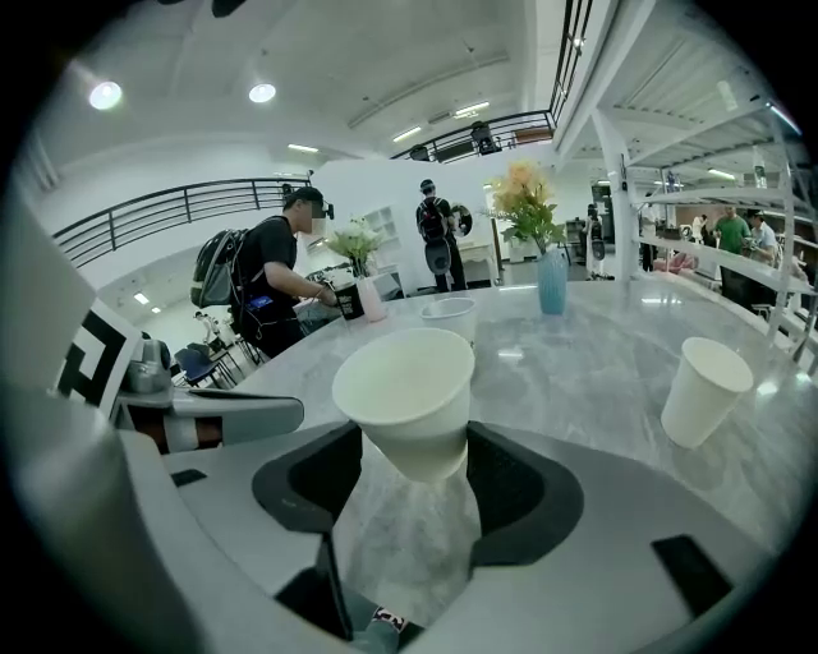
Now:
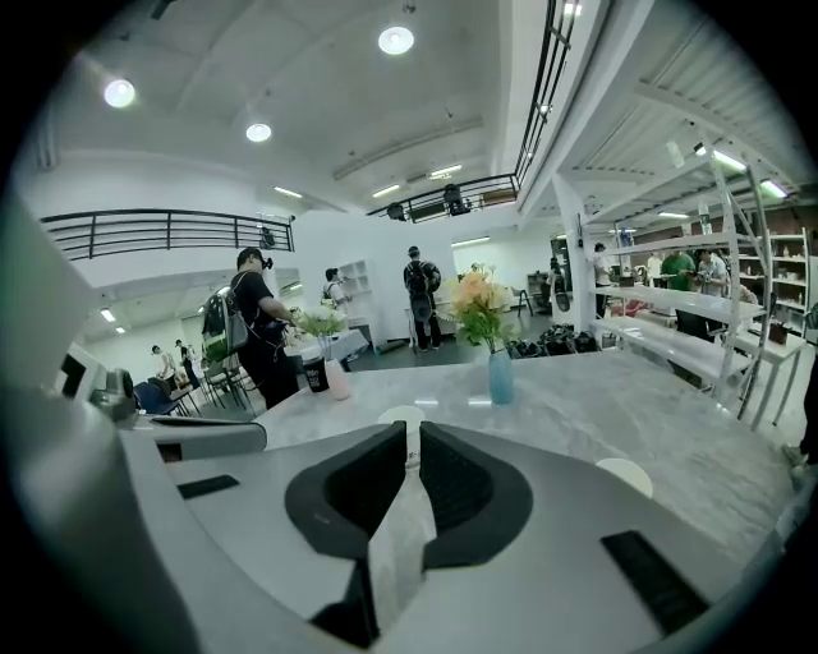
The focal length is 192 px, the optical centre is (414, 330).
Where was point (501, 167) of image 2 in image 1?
[534, 103]
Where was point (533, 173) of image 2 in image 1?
[570, 108]
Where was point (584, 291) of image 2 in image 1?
[627, 239]
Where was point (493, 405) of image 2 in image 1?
[543, 318]
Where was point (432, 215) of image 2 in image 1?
[460, 155]
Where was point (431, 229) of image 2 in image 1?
[460, 169]
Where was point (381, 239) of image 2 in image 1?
[406, 183]
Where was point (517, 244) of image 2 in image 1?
[554, 187]
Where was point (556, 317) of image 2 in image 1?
[593, 266]
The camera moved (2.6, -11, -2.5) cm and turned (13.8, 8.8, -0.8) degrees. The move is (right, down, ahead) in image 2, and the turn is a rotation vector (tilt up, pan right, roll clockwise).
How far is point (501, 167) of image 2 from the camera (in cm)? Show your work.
Same point in image 1: (534, 103)
Lens distortion: too large to triangulate
Depth by eye ≈ 391.8 cm
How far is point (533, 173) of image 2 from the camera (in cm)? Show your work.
Same point in image 1: (570, 108)
Lens distortion: too large to triangulate
Depth by eye ≈ 231.3 cm
